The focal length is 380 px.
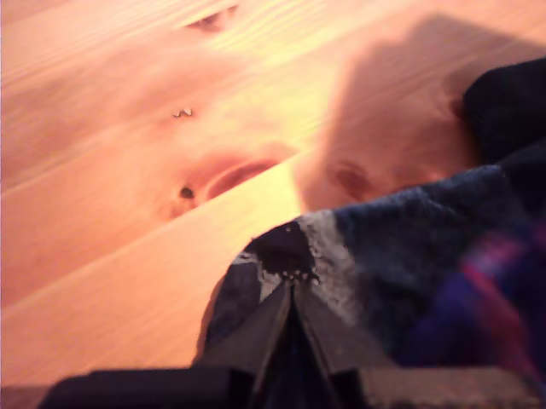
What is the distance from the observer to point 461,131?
0.174 m

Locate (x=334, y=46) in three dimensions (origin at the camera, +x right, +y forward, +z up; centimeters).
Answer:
(2.6, 19.4, 8.3)

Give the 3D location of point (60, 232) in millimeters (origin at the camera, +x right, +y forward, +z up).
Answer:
(-88, 153, -8)

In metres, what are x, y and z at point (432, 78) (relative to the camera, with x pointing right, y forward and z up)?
(0.072, 0.186, 0.064)

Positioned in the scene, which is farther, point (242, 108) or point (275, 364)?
point (242, 108)

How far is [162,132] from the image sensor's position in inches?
6.79

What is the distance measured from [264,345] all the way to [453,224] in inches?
3.61

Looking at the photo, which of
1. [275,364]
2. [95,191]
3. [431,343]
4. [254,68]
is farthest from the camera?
[254,68]

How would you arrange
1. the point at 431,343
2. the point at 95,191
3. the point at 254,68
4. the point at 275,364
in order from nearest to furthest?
the point at 275,364
the point at 431,343
the point at 95,191
the point at 254,68

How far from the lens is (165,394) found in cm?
5.4

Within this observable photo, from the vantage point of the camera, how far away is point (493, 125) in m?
0.167

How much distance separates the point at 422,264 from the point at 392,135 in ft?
0.206

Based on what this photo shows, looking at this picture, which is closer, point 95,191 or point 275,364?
point 275,364

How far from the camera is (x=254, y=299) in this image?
0.446 feet

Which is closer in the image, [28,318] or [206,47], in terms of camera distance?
[28,318]

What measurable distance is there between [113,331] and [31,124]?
10.3cm

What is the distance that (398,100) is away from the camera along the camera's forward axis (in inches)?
7.12

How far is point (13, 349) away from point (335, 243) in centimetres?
12.0

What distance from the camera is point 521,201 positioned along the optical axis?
0.147 meters

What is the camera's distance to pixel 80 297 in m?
0.143

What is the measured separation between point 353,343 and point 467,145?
0.399ft

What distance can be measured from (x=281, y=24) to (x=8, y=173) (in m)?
0.145

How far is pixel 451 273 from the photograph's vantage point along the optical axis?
0.455ft
